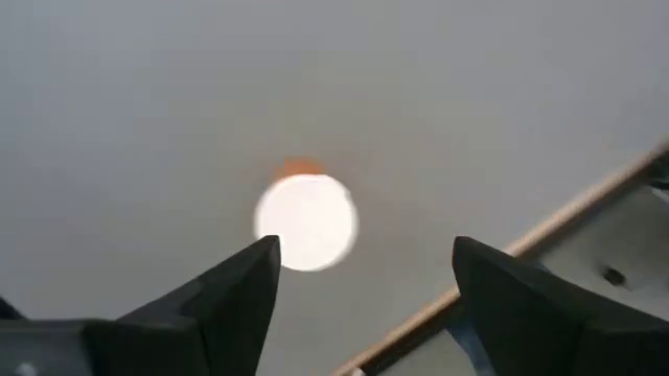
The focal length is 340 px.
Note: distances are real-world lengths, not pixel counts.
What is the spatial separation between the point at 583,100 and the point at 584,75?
0.054 feet

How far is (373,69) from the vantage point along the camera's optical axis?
187 mm

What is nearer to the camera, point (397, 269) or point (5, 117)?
point (5, 117)

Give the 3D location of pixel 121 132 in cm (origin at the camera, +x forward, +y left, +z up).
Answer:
(16.5, 10.6, 2.9)

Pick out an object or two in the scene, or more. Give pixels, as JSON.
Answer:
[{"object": "white cap", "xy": [306, 218]}]

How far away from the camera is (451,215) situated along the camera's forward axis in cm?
23.1

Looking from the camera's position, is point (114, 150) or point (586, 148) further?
point (586, 148)

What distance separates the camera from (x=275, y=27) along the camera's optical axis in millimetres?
168

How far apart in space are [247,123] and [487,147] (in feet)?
0.501

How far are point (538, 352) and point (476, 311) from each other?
2.4cm

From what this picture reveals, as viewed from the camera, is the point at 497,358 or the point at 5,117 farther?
the point at 5,117

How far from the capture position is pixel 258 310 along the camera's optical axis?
0.279 feet

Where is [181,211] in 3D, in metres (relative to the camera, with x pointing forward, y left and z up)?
(0.183, 0.085, -0.011)

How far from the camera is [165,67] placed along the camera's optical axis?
0.529 feet

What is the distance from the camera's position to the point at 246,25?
164 mm

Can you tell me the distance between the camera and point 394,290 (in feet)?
0.786

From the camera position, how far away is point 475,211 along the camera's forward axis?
0.235 meters

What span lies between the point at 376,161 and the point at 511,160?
0.322 ft
